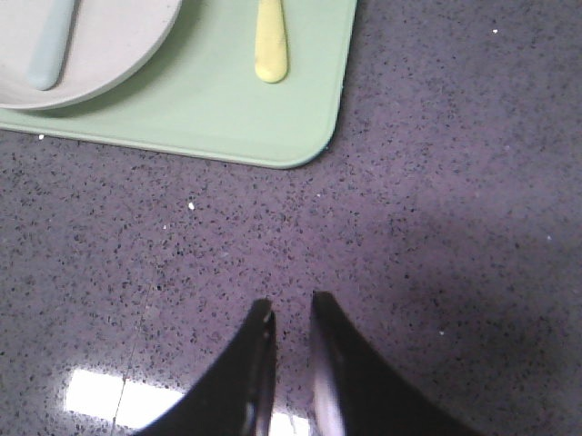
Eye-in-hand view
The camera's distance to pixel (x=280, y=133) comes out to 11.7 inches.
The camera's distance to pixel (x=52, y=322) comes out to 10.8 inches.
The camera's distance to pixel (x=82, y=94) comes out to 11.0 inches.
The camera's distance to pixel (x=297, y=227) comes out to 11.0 inches.
